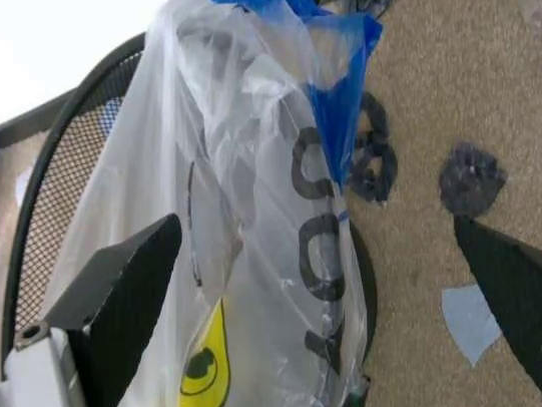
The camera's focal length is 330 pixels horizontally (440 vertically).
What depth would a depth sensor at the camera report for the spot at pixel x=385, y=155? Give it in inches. 15.6
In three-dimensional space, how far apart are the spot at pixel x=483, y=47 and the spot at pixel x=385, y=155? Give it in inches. 5.5
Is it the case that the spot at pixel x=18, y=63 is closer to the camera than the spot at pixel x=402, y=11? No.
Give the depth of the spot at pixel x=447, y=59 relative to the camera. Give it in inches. 15.0
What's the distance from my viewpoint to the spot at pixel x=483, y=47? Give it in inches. 14.3
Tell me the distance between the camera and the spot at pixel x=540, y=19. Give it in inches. 13.4
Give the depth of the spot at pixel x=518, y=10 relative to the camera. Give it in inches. 13.8
